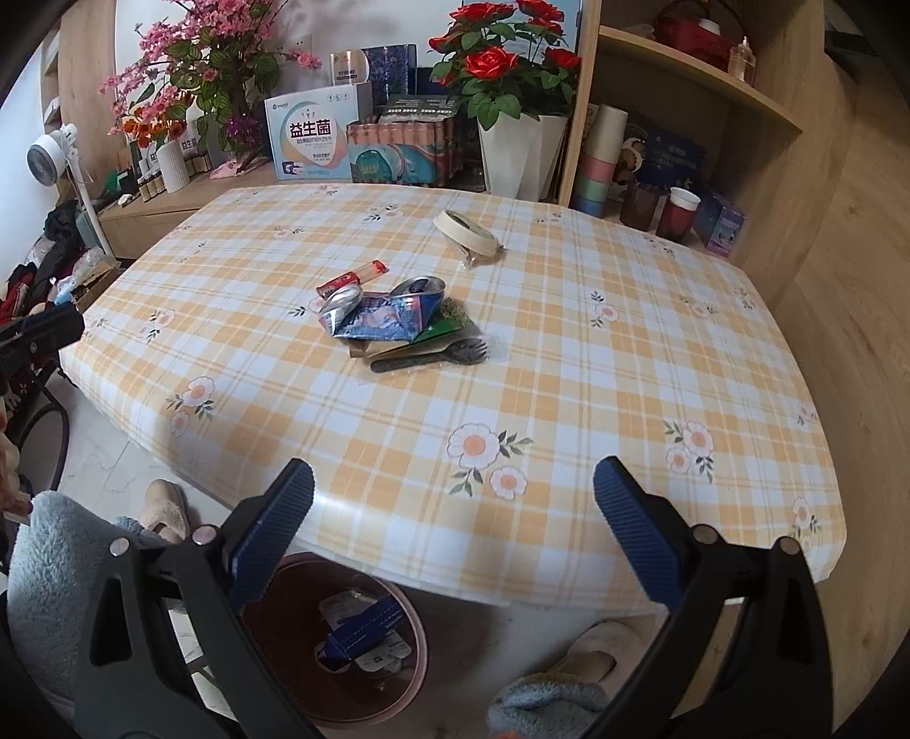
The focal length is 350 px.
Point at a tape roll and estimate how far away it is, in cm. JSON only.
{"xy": [469, 235], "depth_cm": 38.6}
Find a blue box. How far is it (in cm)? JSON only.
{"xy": [307, 124], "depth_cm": 61.7}
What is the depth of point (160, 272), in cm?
41.8
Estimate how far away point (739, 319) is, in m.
0.398
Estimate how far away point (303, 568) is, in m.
0.394
